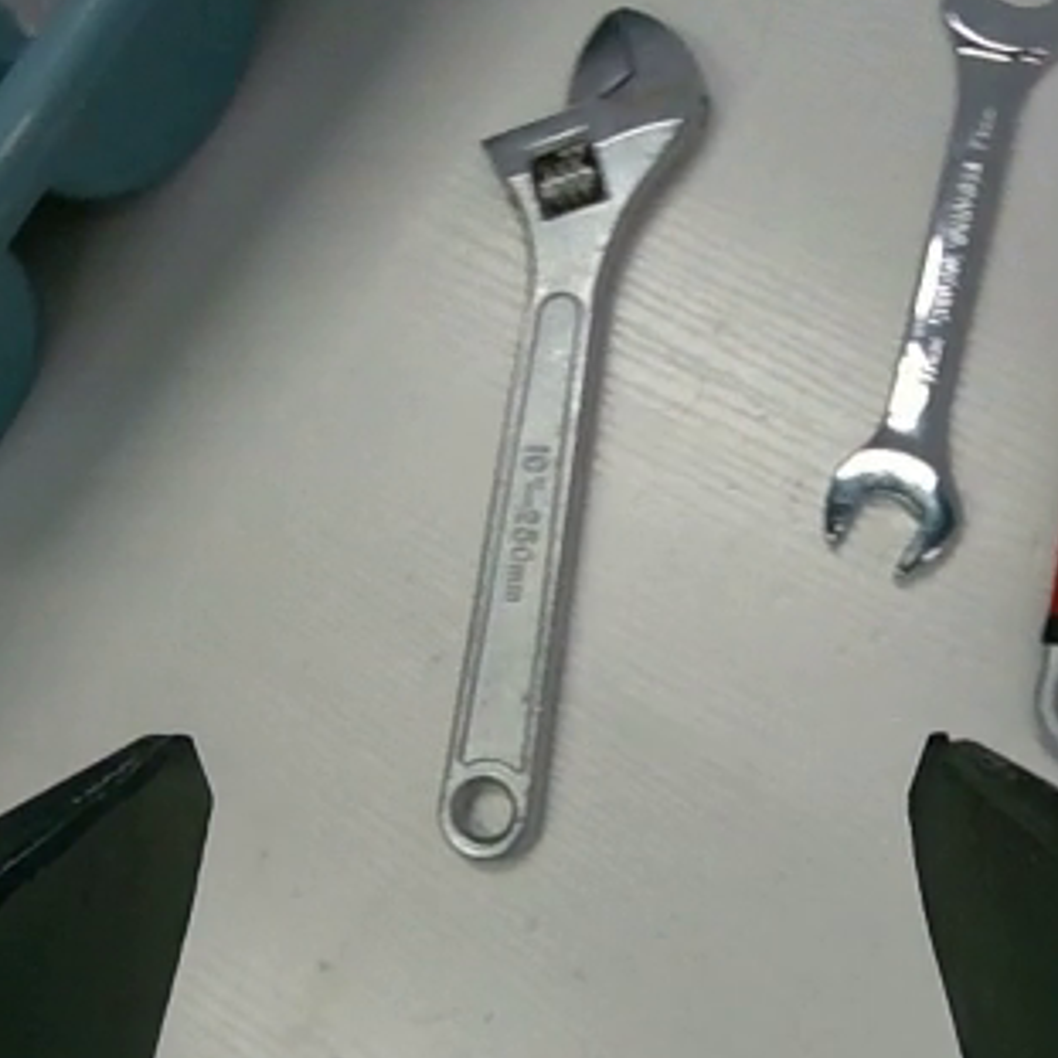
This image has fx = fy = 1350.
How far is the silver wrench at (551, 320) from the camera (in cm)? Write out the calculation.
True size ≈ 22.8 cm
Edges: (442, 784), (625, 10)
Apparent size = sqrt((625 - 442)^2 + (784 - 10)^2) = 795 px
Distance from the camera = focal length * true size / apparent size = 1350 * 22.8 / 795 = 38.7 cm
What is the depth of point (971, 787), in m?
0.12
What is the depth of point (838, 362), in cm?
35.9
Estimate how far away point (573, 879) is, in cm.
34.8
